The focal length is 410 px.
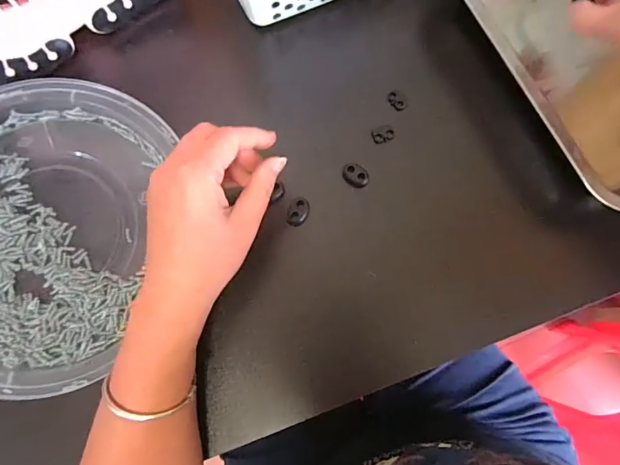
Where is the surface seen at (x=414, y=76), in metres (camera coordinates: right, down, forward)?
(0.107, -0.158, 0.418)

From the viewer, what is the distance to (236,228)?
259 millimetres

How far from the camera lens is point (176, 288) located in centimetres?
24.9

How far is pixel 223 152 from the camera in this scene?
0.25m

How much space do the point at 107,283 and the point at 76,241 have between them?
0.04 metres

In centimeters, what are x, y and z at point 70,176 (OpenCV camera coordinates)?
(-19.5, -4.5, 34.4)

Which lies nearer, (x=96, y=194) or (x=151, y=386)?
(x=151, y=386)

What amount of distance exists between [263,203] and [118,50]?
0.24 m

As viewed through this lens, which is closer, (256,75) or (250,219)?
(250,219)

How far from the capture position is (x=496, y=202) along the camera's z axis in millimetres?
427

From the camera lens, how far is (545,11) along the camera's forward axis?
37.4 cm

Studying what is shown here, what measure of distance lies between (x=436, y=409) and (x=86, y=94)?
1.476ft

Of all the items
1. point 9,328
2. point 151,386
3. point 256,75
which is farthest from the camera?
point 256,75

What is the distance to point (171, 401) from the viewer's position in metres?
0.25

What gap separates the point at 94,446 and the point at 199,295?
113 mm

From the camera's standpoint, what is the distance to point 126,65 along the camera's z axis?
1.300 ft

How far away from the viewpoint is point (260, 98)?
431mm

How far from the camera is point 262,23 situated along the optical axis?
1.215 feet

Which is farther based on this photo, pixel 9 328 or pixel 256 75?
pixel 256 75

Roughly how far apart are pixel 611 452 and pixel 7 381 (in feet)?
2.55

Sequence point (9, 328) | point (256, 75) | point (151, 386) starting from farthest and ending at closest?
point (256, 75) → point (9, 328) → point (151, 386)

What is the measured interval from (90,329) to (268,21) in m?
0.29

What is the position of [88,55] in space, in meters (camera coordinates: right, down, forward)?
(-0.199, -0.159, 0.379)
